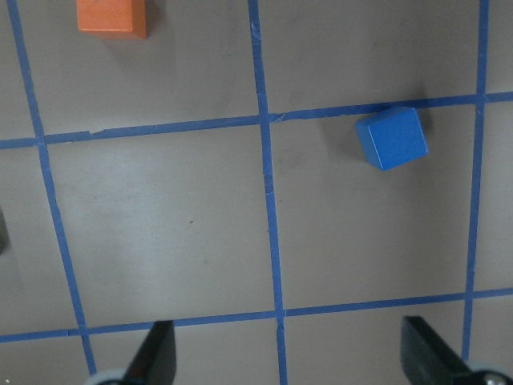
<question>Please report the left/right offset of the blue block at [393, 139] from the gripper.</question>
<answer>right: 12.0 cm</answer>
<question>I want to point straight at the blue block at [393, 139]. In my camera view, up or down?</question>
<answer>up</answer>
<question>The blue block at [393, 139] is how far from the camera?</question>
<answer>36.5 cm</answer>
